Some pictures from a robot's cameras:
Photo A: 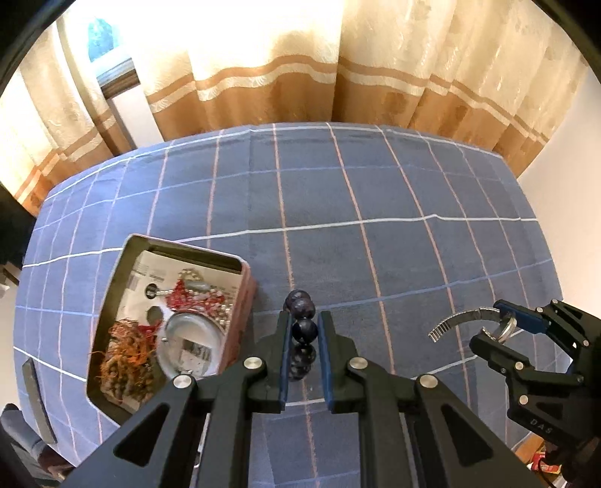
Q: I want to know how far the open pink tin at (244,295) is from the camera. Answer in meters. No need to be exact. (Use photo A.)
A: 0.19 metres
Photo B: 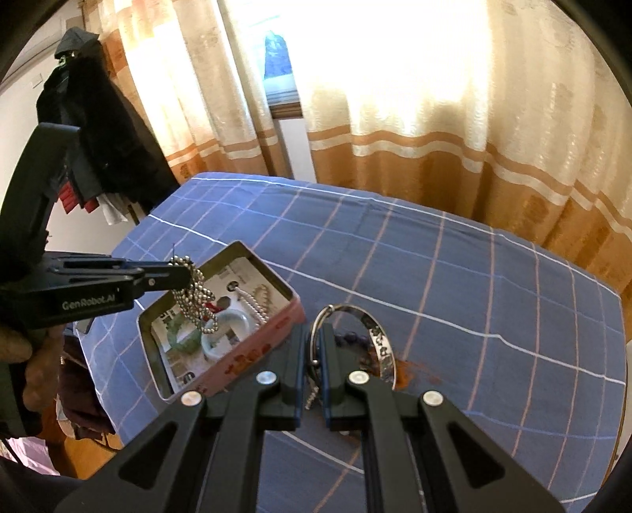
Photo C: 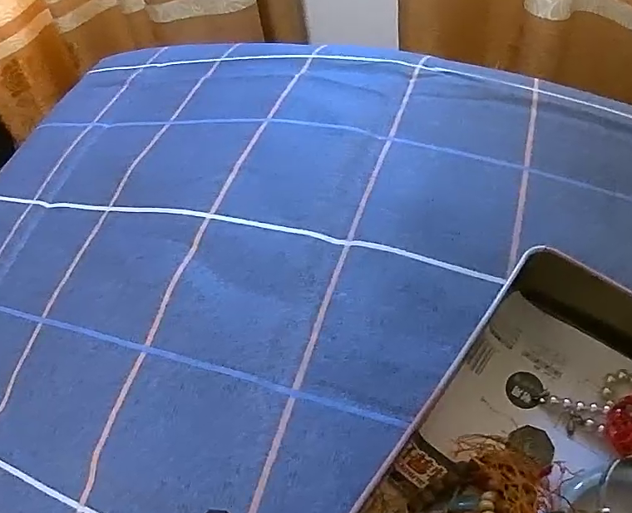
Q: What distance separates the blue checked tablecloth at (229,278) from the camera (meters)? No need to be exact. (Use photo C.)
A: 0.28 metres
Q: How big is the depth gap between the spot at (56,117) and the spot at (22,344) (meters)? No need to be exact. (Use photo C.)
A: 0.17 metres
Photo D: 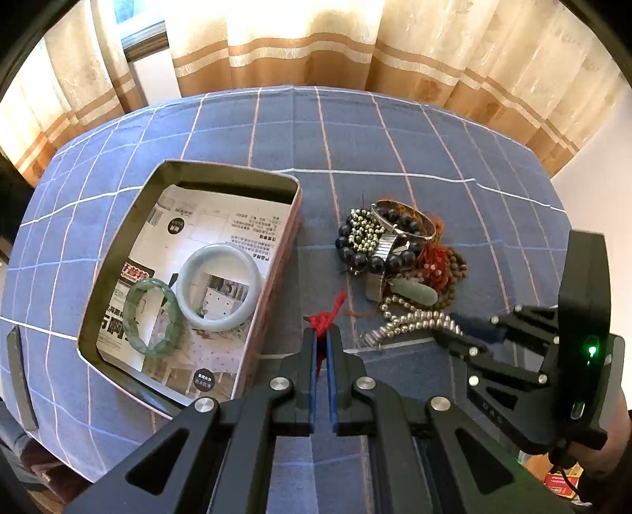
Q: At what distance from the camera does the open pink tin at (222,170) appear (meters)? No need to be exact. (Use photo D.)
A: 0.19 metres
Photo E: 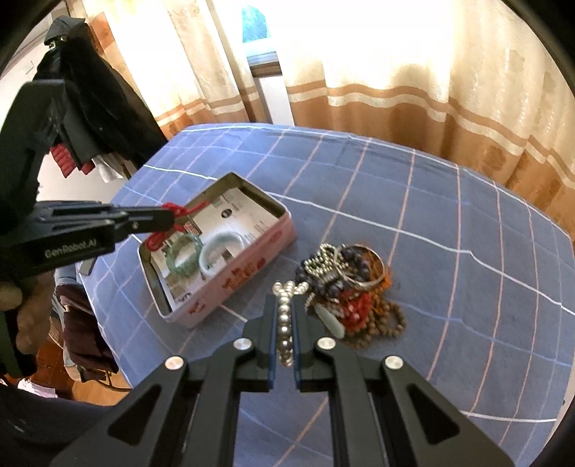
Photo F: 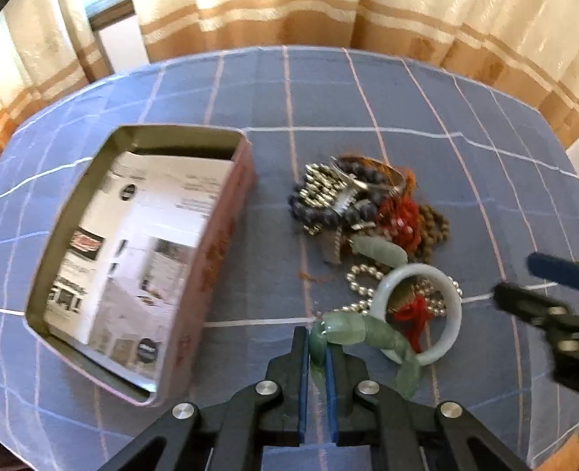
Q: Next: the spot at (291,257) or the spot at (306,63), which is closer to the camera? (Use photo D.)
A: The spot at (291,257)
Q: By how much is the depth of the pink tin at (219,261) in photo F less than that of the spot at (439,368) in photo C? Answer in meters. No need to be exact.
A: 0.05 metres
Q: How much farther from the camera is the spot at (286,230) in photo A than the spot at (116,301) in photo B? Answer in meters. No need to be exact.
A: 0.16 metres
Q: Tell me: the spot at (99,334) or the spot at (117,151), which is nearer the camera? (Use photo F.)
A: The spot at (99,334)
